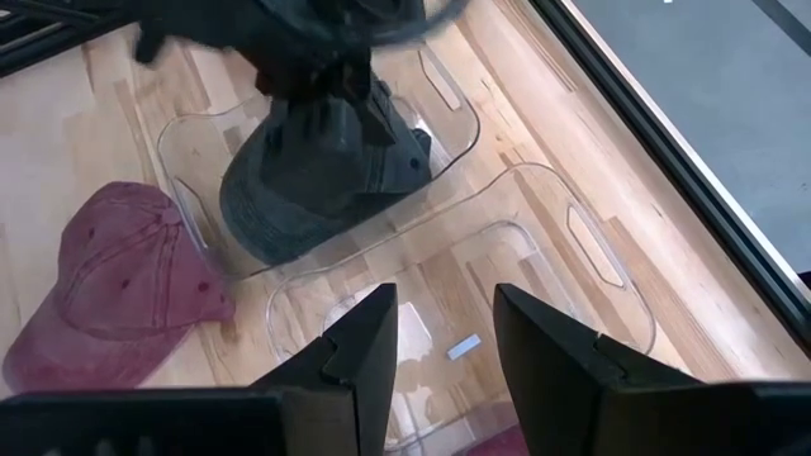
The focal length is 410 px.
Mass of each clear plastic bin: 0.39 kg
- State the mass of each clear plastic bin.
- Each clear plastic bin has a mass of 0.39 kg.
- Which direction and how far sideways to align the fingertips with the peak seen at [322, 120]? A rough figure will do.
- left by 6 cm
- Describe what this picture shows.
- A robot gripper's view of a wooden work surface with clear plastic bins and baseball caps, while another dark gripper reaches over a cap in one of the bins.
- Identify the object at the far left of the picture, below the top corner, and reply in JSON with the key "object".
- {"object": "dark red baseball cap"}
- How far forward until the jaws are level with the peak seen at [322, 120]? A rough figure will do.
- around 12 cm
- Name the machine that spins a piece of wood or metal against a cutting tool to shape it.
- A lathe
